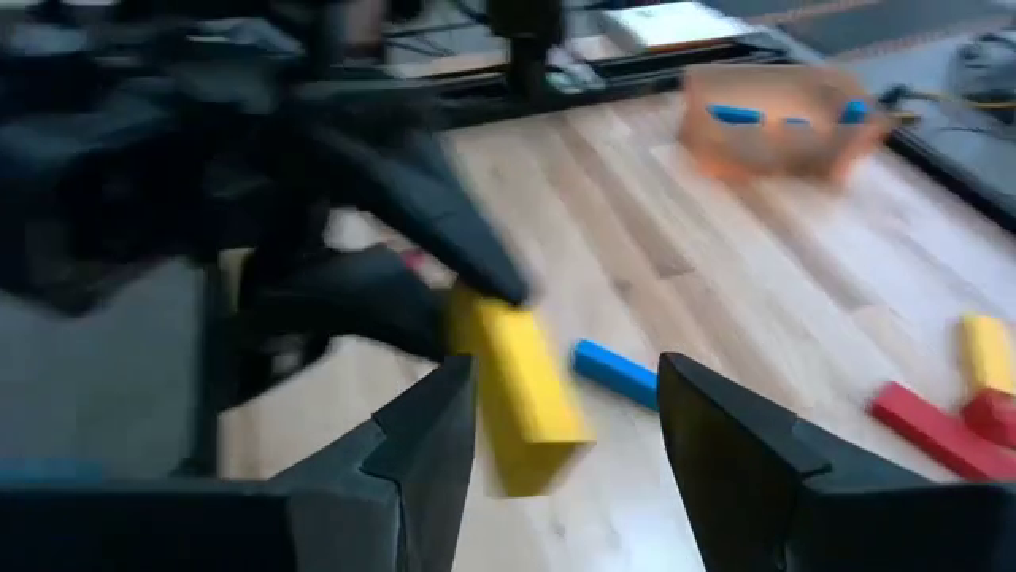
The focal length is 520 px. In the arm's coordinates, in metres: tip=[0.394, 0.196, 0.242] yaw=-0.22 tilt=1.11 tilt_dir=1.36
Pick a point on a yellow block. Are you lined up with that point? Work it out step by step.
Yellow block: pixel (531, 412)
Spot straight below the gripper: (562, 418)
Error right in the image ≈ -0.007 m
Error up in the image ≈ 0.000 m
Image right, in the arm's axes = (cos(yaw), sin(yaw)) = (cos(-0.22), sin(-0.22)) = (0.976, -0.218)
Image up, in the arm's axes = (-sin(yaw), cos(yaw)) = (0.218, 0.976)
Move = error right × image right + error up × image up = -0.007 × (0.976, -0.218) + 0.000 × (0.218, 0.976) = (-0.007, 0.002) m
New position = tip + move = (0.394, 0.196) + (-0.007, 0.002) = (0.387, 0.198) m
Length of the move = √((-0.007)² + 0.002²) = 0.007 m
Lined up (within 0.02 m)? 0.007 < 0.02, so yes
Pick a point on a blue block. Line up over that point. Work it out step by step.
Blue block: pixel (600, 366)
Spot straight below the gripper: (562, 418)
Error right in the image ≈ 0.045 m
Error up in the image ≈ 0.155 m
Image right, in the arm's axes = (cos(yaw), sin(yaw)) = (cos(-0.22), sin(-0.22)) = (0.976, -0.218)
Image up, in the arm's axes = (-sin(yaw), cos(yaw)) = (0.218, 0.976)
Move = error right × image right + error up × image up = 0.045 × (0.976, -0.218) + 0.155 × (0.218, 0.976) = (0.078, 0.141) m
New position = tip + move = (0.394, 0.196) + (0.078, 0.141) = (0.472, 0.337) m
Length of the move = √(0.078² + 0.141²) = 0.161 m
Already lined up (within 0.02 m)? 0.161 ≥ 0.02, so no
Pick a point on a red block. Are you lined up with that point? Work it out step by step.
Red block: pixel (932, 429)
Spot straight below the gripper: (562, 418)
Error right in the image ≈ 0.271 m
Error up in the image ≈ 0.111 m (as if seen from straight overhead; perspective puts the point's pixel below the landing spot)
Image right, in the arm's axes = (cos(yaw), sin(yaw)) = (cos(-0.22), sin(-0.22)) = (0.976, -0.218)
Image up, in the arm's axes = (-sin(yaw), cos(yaw)) = (0.218, 0.976)
Move = error right × image right + error up × image up = 0.271 × (0.976, -0.218) + 0.111 × (0.218, 0.976) = (0.289, 0.049) m
New position = tip + move = (0.394, 0.196) + (0.289, 0.049) = (0.683, 0.245) m
Length of the move = √(0.289² + 0.049²) = 0.293 m
Lined up (within 0.02 m)? 0.293 ≥ 0.02, so no
